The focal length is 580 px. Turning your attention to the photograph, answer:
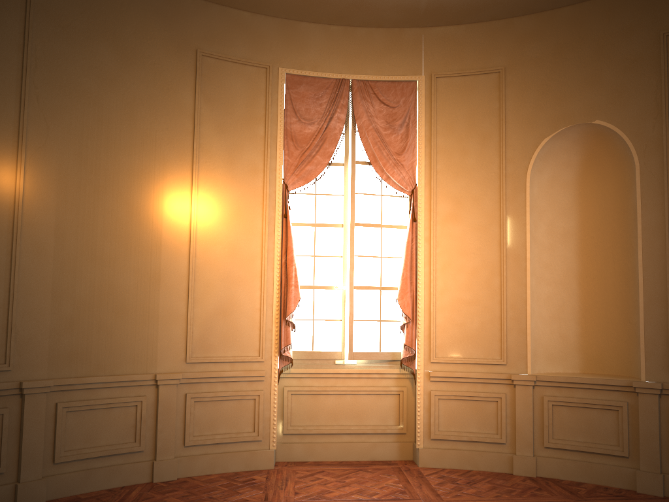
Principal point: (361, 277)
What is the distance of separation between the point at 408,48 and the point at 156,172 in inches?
107

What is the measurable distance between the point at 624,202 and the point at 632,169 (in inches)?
11.8

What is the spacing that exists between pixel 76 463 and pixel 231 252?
2.11m

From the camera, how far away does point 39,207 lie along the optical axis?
14.2 feet

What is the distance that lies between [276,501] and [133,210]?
2.62 meters

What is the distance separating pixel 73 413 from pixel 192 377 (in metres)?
0.95

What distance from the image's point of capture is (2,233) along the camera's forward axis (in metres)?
4.13

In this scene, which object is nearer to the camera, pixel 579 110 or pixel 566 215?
pixel 579 110

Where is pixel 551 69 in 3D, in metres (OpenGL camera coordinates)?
(1.76, 1.92, -5.36)

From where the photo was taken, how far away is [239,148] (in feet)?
17.6

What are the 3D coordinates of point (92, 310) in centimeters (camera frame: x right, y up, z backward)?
(-213, -26, -459)

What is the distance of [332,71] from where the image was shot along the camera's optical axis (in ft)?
18.7

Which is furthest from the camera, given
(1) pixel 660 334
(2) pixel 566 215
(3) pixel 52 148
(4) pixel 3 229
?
(2) pixel 566 215

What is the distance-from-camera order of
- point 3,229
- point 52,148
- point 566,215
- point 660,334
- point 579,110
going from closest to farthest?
point 3,229, point 52,148, point 660,334, point 579,110, point 566,215

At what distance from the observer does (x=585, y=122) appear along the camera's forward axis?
517cm

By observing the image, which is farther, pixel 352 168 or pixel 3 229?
pixel 352 168

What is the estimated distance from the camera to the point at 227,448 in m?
5.16

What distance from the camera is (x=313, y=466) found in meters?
5.38

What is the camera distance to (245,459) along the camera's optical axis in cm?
518

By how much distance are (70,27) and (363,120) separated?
2.60 meters

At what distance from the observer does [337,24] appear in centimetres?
572

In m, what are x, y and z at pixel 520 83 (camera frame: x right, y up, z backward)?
(1.50, 1.83, -5.47)
